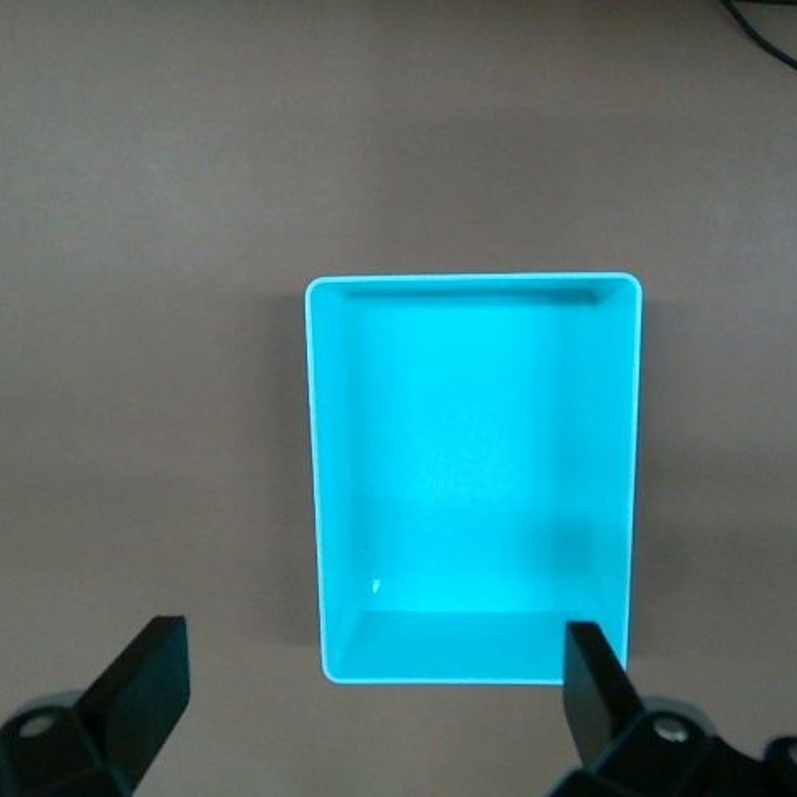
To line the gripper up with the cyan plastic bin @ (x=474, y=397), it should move 59 millimetres to the right and 16 millimetres up.
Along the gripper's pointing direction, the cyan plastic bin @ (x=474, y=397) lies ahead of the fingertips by 408 millimetres.
